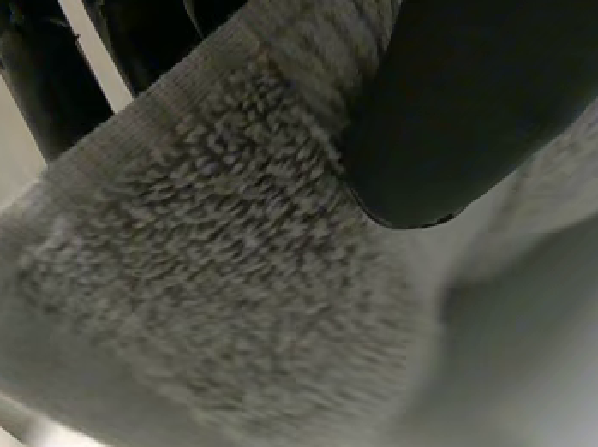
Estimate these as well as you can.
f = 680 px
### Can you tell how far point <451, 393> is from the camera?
33.3 cm

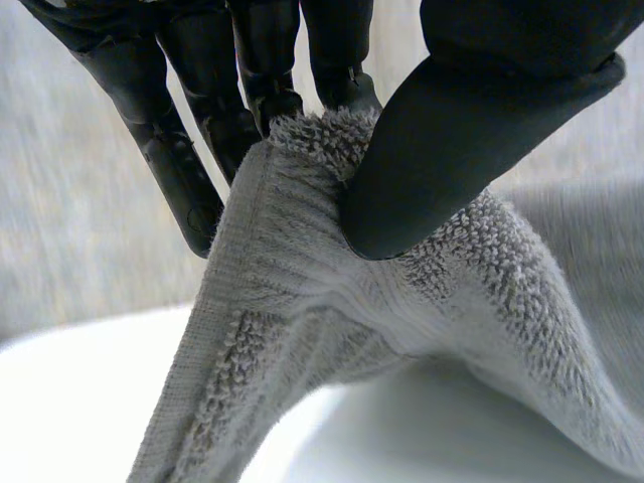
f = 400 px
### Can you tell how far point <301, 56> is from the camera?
55.9 cm

